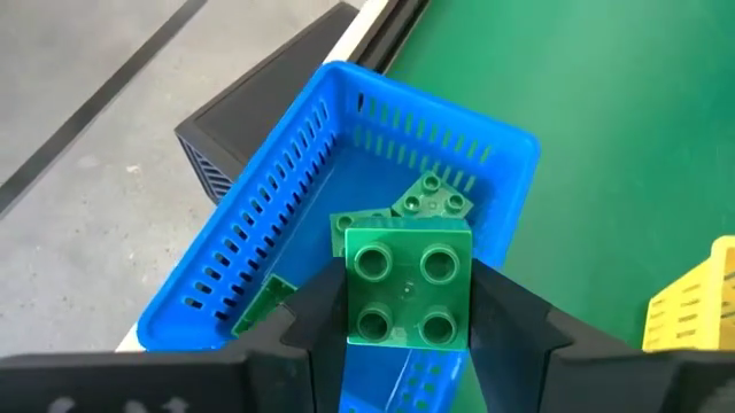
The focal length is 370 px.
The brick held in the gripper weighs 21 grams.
<question>Estimate the real-world distance between the green four-stud brick near column 408, row 301 and the spot at column 325, row 131. In inches, please. Digits only.</question>
<answer>5.0</answer>
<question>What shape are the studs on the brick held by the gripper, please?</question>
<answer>The studs are round, with hollow circular centres.</answer>
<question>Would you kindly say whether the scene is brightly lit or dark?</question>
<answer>The scene is brightly and fairly evenly lit.</answer>
<question>How far off is the spot at column 456, row 210 from the spot at column 234, row 77? In inches, please. Digits only.</question>
<answer>51.6</answer>
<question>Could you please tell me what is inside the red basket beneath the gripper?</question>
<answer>The basket beneath the gripper is actually blue, and it has green toy bricks in it.</answer>
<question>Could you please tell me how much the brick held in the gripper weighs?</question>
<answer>The brick held in the gripper weighs 21 grams.</answer>
<question>How far do you reckon the spot at column 335, row 314 is from the spot at column 32, row 304? In inches, please. Digits only.</question>
<answer>50.8</answer>
